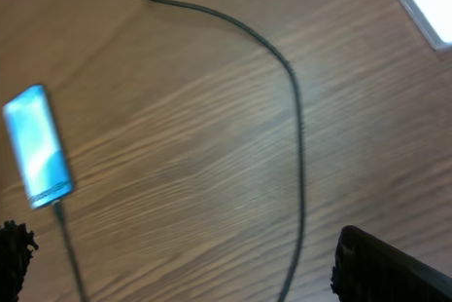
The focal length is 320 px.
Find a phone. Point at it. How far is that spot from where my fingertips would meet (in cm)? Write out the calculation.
Where the fingertips would meet: at (184, 241), depth: about 9.5 cm
Phone: at (42, 162), depth: about 42.1 cm
Forward = object depth - fingertip depth = 42.1 - 9.5 = 32.6 cm
Right of the fingertips: about -19.1 cm
Down from the fingertips: about 1.4 cm
Straight-line distance = sqrt(forward^2 + right^2 + down^2) = sqrt(32.6^2 + (-19.1)^2 + 1.4^2) = 37.8 cm
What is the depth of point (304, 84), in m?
0.304
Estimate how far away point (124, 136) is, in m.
0.383
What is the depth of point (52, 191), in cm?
41.3
